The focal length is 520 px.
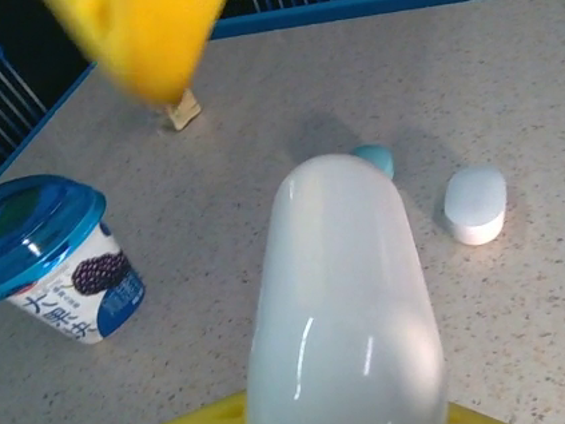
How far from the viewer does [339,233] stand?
7.0 cm

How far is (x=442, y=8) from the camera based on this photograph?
587mm

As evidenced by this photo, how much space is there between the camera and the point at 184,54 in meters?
0.098

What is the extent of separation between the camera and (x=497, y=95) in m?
0.451

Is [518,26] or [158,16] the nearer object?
[158,16]

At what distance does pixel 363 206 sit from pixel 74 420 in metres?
0.359

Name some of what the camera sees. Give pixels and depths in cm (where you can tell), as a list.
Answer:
- teal case (373, 159)
- white case (346, 340): 5.3 cm

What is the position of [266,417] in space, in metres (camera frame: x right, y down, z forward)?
(-0.002, 0.021, 0.052)

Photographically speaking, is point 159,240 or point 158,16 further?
point 159,240

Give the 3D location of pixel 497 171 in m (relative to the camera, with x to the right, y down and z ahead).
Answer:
(0.151, -0.028, 0.354)

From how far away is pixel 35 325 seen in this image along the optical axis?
446mm

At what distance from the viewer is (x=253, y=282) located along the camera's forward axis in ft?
1.303

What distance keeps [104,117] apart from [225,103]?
0.559 feet

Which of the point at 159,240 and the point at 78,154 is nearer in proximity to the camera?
the point at 159,240

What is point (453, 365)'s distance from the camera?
0.297 m

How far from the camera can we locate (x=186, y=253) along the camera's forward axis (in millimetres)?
445

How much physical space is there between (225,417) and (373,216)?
0.119 ft

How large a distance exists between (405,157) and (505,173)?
0.279 ft
